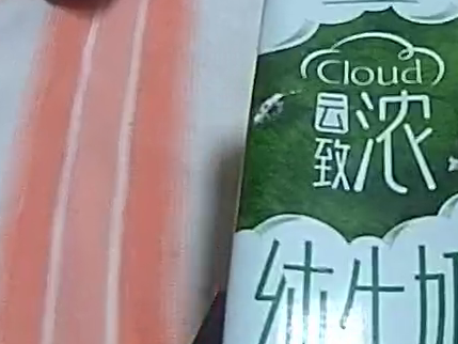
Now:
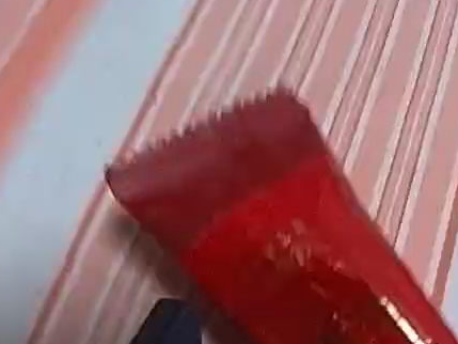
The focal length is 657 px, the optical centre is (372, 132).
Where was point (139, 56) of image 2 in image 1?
out of view
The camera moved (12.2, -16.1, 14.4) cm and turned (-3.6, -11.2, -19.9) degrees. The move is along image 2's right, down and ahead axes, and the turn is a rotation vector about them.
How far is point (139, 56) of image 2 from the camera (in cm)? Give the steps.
Same point in image 1: out of view, so can't triangulate
Estimated depth ≈ 15.9 cm
